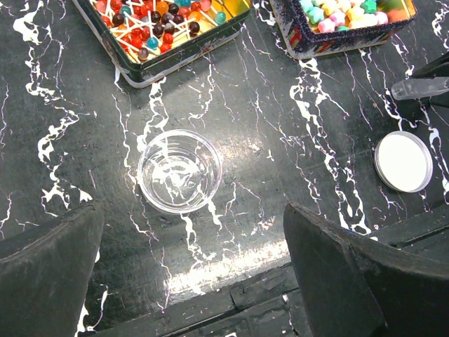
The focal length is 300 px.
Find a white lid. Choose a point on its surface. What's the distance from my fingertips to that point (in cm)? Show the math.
Where the fingertips would meet: pixel (192, 207), depth ≈ 14.9 cm
White lid: pixel (402, 154), depth ≈ 41.7 cm
Ahead = object depth − fingertip depth = 41.7 − 14.9 = 26.8 cm
Right of the fingertips ≈ 28.7 cm
Down from the fingertips ≈ -4.2 cm
Total distance = √(ahead² + right² + down²) = √(26.8² + 28.7² + (-4.2)²) = 39.5 cm
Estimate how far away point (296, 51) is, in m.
0.405
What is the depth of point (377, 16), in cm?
43.8
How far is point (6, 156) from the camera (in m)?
0.326
